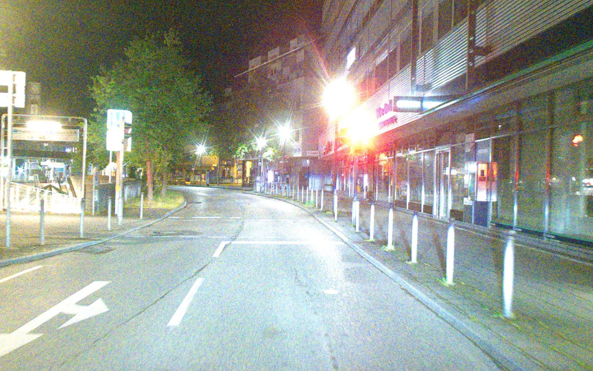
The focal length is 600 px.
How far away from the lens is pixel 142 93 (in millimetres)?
25499

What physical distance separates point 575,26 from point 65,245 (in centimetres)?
1023

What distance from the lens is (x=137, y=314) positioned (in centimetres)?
681

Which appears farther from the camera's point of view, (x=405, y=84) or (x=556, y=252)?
(x=405, y=84)

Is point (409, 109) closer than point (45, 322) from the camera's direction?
No

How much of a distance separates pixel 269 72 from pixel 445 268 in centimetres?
6369

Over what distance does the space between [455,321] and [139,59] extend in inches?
961

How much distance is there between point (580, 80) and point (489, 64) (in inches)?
71.4

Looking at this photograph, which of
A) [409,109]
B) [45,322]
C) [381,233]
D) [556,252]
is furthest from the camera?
[409,109]

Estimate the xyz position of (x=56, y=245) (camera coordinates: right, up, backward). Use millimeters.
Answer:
(-4938, -1175, -12244)

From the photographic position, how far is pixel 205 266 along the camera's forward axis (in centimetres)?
1040

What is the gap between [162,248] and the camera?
12900 mm

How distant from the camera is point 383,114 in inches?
950

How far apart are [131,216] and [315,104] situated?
133 feet

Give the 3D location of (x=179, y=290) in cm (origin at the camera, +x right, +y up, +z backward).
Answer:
(-161, -137, -821)

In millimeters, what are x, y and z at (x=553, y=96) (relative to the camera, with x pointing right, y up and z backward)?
(5748, 1902, -13469)

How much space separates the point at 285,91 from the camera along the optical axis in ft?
213

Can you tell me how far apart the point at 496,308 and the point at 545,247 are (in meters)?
7.10

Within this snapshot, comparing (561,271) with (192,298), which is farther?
(561,271)

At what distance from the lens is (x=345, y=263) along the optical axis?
10955 millimetres

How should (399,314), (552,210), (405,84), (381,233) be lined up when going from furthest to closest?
(405,84) → (381,233) → (552,210) → (399,314)

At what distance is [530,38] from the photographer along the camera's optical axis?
11352 mm

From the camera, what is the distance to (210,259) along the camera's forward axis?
11.3 m
